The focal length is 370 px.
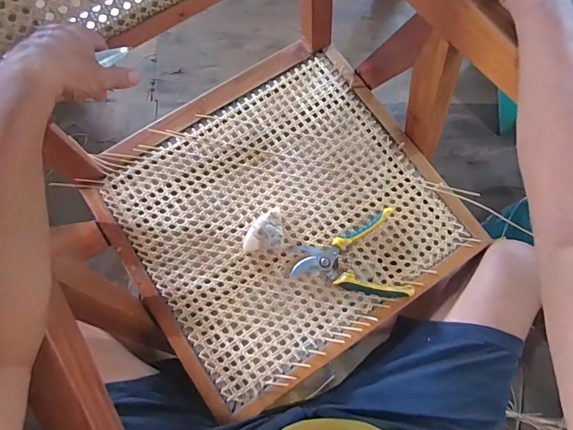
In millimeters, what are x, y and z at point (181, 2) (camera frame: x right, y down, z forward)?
(-129, -260, 459)

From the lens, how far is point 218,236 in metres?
0.596

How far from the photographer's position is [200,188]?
0.615 metres

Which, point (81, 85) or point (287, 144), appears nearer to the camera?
point (81, 85)

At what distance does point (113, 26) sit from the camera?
432 millimetres

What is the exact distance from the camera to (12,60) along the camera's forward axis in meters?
0.316

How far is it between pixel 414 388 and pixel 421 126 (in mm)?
397

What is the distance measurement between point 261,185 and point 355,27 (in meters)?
0.861

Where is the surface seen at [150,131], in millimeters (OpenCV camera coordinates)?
(-229, -141, 631)

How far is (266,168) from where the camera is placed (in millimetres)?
626

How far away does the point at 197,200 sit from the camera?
609mm

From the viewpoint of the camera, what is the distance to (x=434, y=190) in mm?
621

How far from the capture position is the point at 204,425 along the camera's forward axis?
518 millimetres

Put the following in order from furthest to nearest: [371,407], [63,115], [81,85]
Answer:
[63,115] > [371,407] > [81,85]

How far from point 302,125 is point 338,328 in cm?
33.9

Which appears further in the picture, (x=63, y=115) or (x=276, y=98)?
(x=63, y=115)

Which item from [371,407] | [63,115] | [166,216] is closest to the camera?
[371,407]

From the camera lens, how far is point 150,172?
61.9cm

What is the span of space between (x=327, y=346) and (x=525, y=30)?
45.7 centimetres

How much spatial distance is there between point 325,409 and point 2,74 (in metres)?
0.549

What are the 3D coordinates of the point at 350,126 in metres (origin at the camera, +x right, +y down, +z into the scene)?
(0.110, -0.151, 0.645)

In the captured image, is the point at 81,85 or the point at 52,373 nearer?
the point at 52,373

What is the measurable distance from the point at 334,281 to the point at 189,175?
29.1cm
